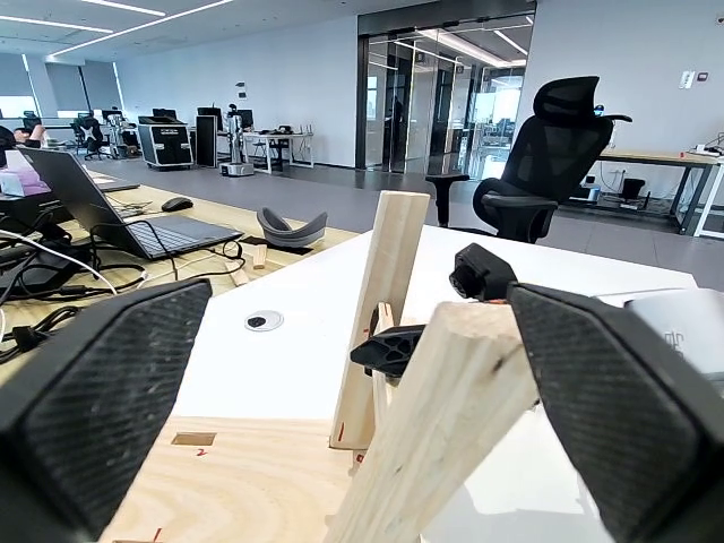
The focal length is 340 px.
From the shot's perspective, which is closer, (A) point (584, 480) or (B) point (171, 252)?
(A) point (584, 480)

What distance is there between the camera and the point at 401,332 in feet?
0.707

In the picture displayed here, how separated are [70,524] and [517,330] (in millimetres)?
105

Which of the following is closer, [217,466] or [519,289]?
[519,289]

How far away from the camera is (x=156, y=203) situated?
4.194ft

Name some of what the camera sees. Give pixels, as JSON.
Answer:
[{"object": "short leg", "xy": [440, 442]}]

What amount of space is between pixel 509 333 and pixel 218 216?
1.154m

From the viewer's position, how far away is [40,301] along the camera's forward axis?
0.569m

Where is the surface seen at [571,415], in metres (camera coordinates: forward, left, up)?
(0.067, -0.042, -0.027)

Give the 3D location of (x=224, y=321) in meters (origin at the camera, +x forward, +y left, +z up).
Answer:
(0.519, 0.205, -0.064)

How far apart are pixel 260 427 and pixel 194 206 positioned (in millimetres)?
1120

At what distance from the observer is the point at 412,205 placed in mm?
231

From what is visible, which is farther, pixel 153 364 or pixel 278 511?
pixel 278 511

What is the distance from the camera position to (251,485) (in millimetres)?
257

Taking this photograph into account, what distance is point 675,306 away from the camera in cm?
12.8

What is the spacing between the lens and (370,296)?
0.254 m

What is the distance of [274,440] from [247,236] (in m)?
0.722

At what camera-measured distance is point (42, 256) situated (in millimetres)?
674
